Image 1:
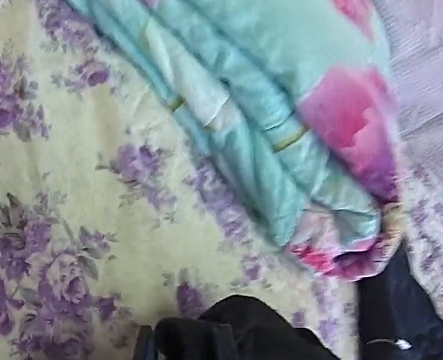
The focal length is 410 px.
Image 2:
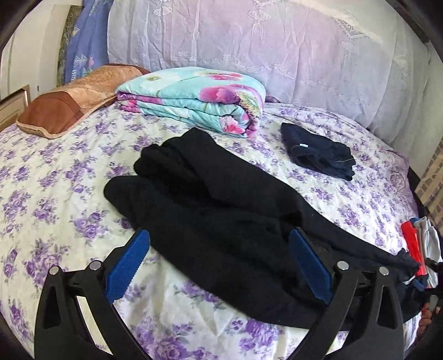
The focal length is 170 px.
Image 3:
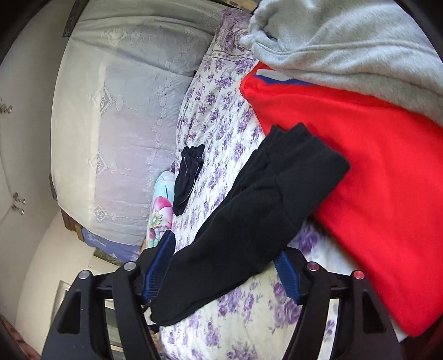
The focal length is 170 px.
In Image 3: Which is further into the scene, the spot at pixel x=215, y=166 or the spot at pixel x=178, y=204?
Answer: The spot at pixel x=178, y=204.
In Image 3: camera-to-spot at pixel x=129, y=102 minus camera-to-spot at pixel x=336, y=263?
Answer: 651 mm.
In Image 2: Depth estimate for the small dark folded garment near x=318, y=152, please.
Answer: 403 mm.
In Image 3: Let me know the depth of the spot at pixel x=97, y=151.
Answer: 894 mm.
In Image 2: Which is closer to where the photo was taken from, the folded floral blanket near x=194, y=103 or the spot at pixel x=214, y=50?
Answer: The folded floral blanket near x=194, y=103.
